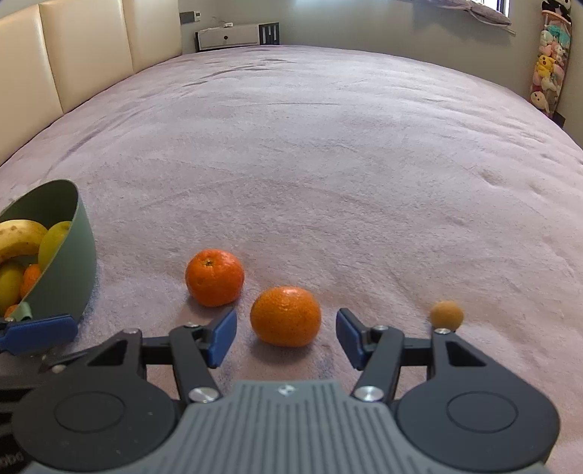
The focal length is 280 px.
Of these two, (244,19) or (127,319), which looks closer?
(127,319)

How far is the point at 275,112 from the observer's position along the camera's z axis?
490 mm

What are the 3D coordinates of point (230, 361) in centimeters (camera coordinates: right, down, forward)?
(-4.2, 8.5, 17.9)

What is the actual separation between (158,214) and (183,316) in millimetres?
139

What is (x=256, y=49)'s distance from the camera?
1158mm

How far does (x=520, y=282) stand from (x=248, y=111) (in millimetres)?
510

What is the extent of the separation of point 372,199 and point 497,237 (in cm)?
15.1

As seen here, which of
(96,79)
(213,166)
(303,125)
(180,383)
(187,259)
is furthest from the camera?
(96,79)

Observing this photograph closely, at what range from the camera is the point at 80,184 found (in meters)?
0.35

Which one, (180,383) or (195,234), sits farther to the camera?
(195,234)

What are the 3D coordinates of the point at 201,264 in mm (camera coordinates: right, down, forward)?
(-67, 20, 204)

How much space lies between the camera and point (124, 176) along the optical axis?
1.171 ft

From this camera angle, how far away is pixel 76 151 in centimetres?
46.0

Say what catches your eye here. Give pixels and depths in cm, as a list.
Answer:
- pink bedspread (328,144): 39.0 cm
- small tan fruit (446,314): 17.6 cm

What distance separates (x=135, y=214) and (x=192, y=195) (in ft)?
0.24

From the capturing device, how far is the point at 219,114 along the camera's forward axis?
502 millimetres

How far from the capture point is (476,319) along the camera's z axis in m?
0.19

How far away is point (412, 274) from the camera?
0.22 metres
